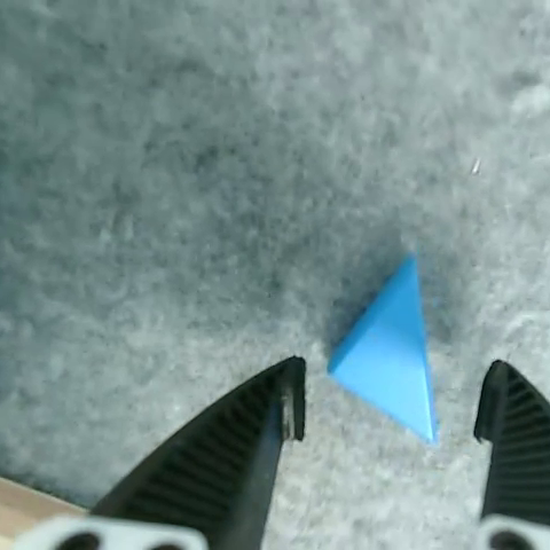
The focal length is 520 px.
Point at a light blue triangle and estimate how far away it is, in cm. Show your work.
Position in the image: (392, 351)
Opposite edges: (330, 360), (426, 348)
Apparent size = √((426 − 330)² + (360 − 348)²) = 97 px
True size ≈ 2.4 cm
Distance from the camera = focal length × true size / apparent size = 520 × 2.4 / 97 = 12.9 cm
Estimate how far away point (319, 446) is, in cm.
14.0
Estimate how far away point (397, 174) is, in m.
0.123
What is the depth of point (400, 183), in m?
0.124
